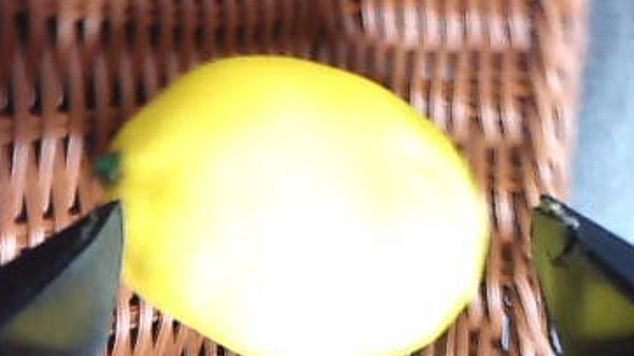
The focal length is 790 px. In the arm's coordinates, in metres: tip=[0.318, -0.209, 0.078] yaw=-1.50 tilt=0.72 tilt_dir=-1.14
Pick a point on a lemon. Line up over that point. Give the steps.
Lemon: at (298, 214)
Going straight down, the gripper lands at: (322, 222)
Gap right in the picture ≈ -0.004 m
Gap up in the picture ≈ 0.001 m
Picture right, in the arm's axes = (cos(yaw), sin(yaw)) = (cos(-1.50), sin(-1.50)) = (0.071, -0.997)
Picture up, in the arm's axes = (-sin(yaw), cos(yaw)) = (0.997, 0.071)
Move = gap right × picture right + gap up × picture up = -0.004 × (0.071, -0.997) + 0.001 × (0.997, 0.071) = (0.001, 0.004) m
Goal = tip + move = (0.318, -0.209) + (0.001, 0.004) = (0.319, -0.205) m
Distance to move = √(0.001² + 0.004²) = 0.004 m
Already lined up (within 0.02 m)? 0.004 < 0.02, so yes
